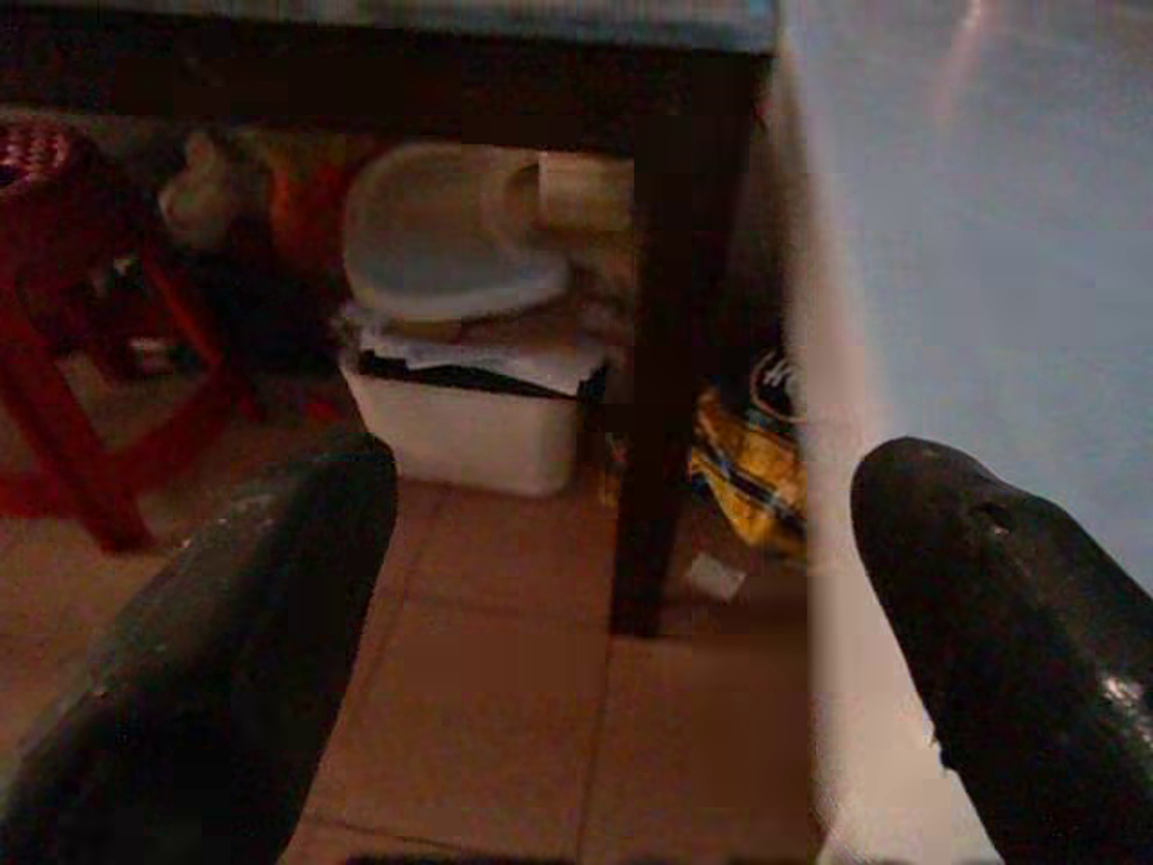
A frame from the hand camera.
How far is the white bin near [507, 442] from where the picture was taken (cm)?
93 centimetres
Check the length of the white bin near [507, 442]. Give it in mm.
275 millimetres
